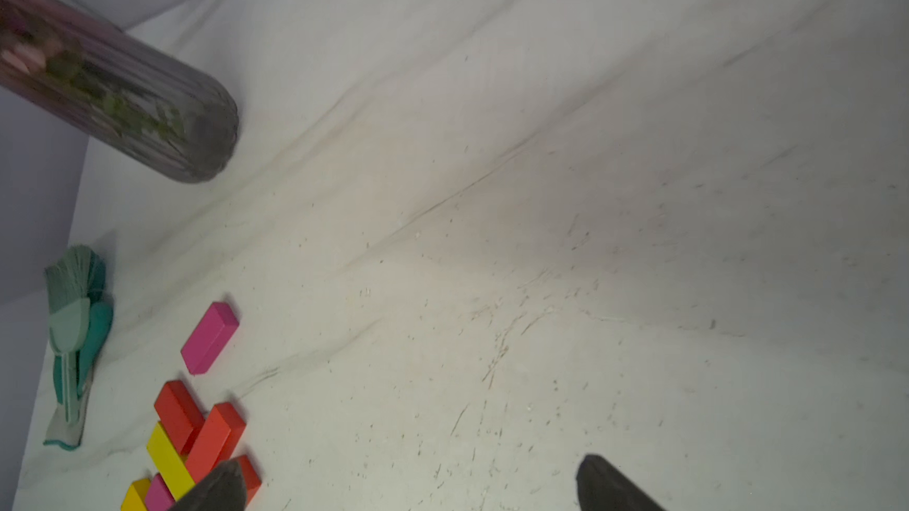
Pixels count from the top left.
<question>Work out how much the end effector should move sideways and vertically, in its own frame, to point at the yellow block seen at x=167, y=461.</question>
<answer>214 millimetres left, then 187 millimetres down</answer>
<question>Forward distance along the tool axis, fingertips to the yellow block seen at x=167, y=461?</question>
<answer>146 millimetres</answer>
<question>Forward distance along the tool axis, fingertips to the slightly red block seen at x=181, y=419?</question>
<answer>162 millimetres</answer>
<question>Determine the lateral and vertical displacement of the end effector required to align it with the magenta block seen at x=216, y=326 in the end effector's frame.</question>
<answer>169 millimetres left, then 85 millimetres down</answer>
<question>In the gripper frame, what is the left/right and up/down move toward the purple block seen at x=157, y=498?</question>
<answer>222 millimetres left, then 214 millimetres down</answer>
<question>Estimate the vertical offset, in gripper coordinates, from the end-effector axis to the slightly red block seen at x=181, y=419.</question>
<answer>157 millimetres down</answer>
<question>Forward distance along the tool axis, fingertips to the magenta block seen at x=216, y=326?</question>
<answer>194 millimetres</answer>
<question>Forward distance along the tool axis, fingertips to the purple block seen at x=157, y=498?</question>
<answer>132 millimetres</answer>
